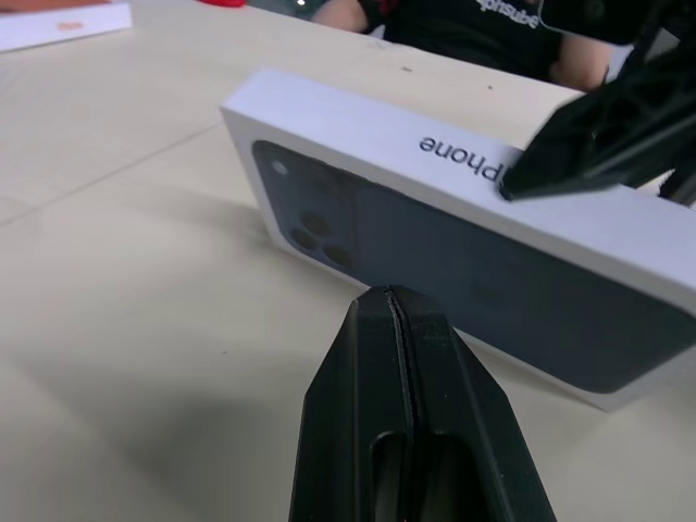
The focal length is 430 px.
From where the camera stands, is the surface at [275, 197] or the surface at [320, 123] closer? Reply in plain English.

The surface at [320, 123] is in front.

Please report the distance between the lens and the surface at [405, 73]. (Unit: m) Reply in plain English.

0.504 metres from the camera.

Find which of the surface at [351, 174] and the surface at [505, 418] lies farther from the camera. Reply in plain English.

That's the surface at [351, 174].

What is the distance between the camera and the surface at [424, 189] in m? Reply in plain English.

Looks like 0.132 metres.

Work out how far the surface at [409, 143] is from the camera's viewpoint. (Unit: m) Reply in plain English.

Estimated at 0.138 metres.

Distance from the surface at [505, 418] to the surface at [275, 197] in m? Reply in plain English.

0.134 metres

